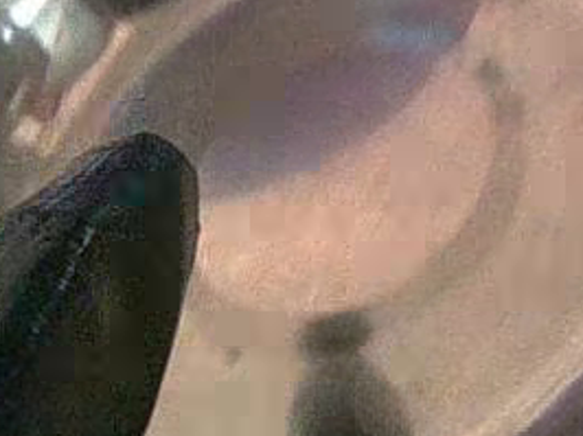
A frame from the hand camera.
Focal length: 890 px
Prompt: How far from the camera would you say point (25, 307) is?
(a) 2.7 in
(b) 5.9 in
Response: a

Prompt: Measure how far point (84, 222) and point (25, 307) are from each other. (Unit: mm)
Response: 11 mm

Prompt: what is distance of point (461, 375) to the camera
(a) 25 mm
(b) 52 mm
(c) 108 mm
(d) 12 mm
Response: c

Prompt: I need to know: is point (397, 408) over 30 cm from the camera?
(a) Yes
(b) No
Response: b

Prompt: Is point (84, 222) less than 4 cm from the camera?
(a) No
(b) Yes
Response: a

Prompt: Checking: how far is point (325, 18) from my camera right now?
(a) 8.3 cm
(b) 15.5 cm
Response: b

